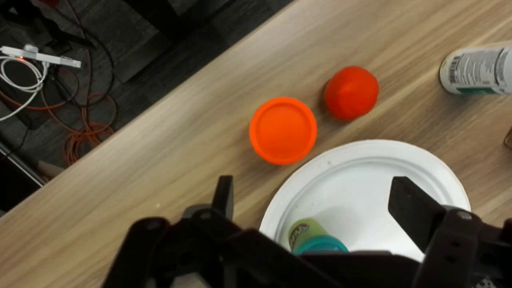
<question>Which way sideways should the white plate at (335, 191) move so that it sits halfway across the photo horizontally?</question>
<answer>left</answer>
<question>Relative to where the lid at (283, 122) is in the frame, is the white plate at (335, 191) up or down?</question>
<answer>down</answer>
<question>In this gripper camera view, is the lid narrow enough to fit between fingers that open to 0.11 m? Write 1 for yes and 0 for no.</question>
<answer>1</answer>
